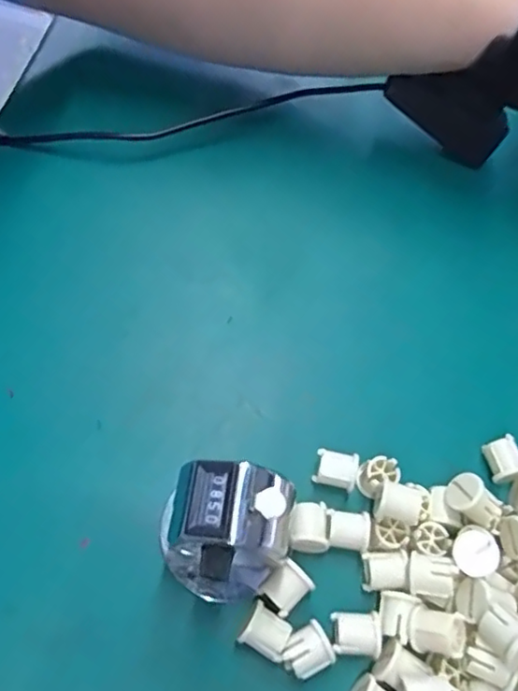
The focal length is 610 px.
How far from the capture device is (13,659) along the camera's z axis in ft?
0.758

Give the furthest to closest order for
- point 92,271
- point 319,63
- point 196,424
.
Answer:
1. point 319,63
2. point 92,271
3. point 196,424

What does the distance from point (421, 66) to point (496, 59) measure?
0.038 meters

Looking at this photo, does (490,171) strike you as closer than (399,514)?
No

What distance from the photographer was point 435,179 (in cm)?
35.6

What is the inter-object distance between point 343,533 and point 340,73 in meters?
0.239

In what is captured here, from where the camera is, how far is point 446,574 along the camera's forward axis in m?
0.226

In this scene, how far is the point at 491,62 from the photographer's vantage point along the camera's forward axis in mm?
286

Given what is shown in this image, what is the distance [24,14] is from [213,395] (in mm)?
852

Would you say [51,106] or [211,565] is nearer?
[211,565]

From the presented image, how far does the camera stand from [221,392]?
0.273m

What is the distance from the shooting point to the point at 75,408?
265mm

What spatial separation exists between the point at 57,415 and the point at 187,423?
57mm

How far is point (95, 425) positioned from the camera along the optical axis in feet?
0.864

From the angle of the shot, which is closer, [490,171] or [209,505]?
[209,505]

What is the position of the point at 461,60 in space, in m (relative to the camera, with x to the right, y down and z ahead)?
(0.097, -0.137, 0.293)

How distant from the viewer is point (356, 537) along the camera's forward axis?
246 millimetres

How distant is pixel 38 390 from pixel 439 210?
9.36 inches

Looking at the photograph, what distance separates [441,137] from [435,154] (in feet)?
0.035

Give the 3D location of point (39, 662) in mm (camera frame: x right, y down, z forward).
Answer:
(-85, 123, 232)

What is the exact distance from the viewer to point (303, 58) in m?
0.332

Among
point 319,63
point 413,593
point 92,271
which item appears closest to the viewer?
point 413,593

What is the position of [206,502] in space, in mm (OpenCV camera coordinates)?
(-18, 55, 210)
